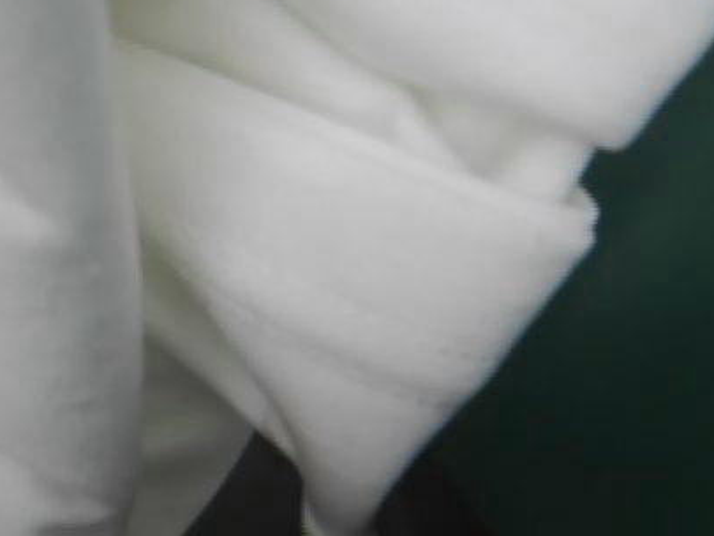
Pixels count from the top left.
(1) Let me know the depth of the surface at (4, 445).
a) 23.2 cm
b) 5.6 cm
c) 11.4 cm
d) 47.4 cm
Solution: c
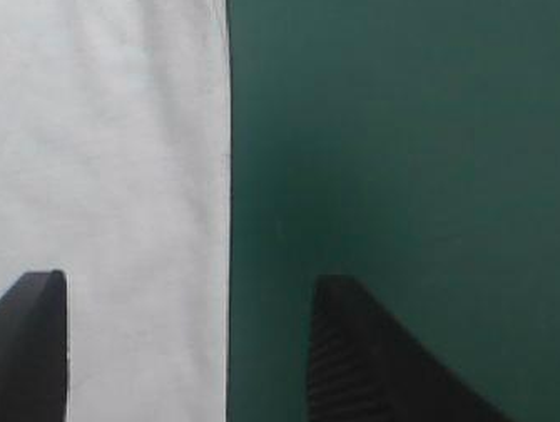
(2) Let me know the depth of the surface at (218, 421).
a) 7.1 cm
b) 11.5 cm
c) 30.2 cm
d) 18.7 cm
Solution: c
